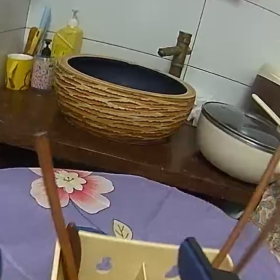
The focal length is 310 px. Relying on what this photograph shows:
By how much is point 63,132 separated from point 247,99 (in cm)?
73.5

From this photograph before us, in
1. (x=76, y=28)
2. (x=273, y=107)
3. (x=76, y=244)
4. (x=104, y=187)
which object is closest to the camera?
(x=76, y=244)

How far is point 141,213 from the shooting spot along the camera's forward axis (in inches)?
20.35

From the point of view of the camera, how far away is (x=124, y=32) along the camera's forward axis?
1031mm

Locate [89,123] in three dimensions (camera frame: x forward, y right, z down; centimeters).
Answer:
(72.8, -12.1, -3.9)

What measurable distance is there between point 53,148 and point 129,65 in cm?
43.6

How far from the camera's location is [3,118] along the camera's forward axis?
70.9 cm

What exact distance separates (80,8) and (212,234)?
854 mm

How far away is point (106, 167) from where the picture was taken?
69.5 cm

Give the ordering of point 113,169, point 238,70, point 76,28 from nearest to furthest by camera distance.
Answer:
point 113,169
point 76,28
point 238,70

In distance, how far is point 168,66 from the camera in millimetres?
1082

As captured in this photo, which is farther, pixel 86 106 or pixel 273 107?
pixel 273 107

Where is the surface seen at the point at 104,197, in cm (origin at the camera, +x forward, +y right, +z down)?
(52.8, -6.2, 10.0)

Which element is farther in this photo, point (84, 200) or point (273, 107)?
point (273, 107)

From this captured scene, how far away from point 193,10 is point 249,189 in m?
0.63

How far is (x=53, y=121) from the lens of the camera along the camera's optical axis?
30.32 inches

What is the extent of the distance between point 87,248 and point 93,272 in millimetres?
26

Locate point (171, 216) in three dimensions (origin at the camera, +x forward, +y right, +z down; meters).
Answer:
(0.535, 0.059, 0.135)

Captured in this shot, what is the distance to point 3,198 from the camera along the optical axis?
1.426 feet

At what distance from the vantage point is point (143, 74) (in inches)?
38.39

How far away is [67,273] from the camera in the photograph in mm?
202

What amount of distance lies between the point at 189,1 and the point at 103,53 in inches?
14.14

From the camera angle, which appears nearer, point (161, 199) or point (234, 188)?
point (161, 199)
